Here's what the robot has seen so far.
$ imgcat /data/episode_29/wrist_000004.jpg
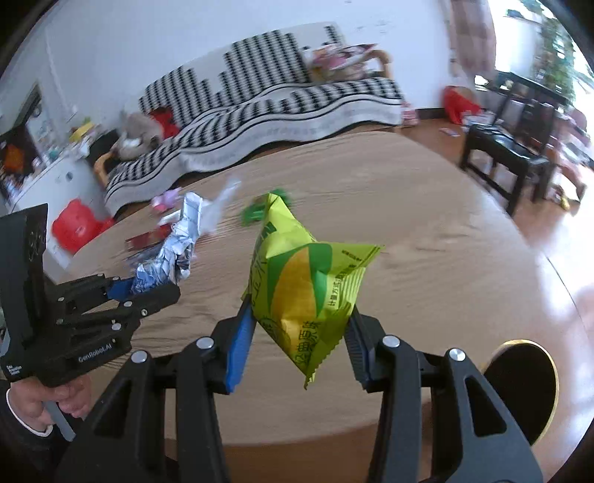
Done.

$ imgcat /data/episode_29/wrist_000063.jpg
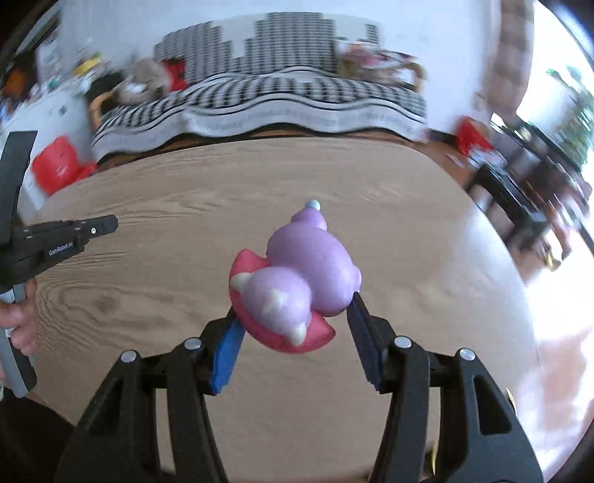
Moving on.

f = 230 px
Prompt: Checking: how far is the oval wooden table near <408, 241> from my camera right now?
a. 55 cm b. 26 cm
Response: b.

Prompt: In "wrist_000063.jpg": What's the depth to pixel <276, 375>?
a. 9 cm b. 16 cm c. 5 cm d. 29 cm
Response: b.

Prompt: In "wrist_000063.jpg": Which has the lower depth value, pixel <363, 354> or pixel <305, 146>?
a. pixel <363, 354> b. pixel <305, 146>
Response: a.

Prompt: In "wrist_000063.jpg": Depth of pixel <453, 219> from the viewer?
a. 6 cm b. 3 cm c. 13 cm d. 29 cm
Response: d.

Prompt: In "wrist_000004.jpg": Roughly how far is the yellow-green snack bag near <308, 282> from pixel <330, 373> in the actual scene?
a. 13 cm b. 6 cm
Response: a.

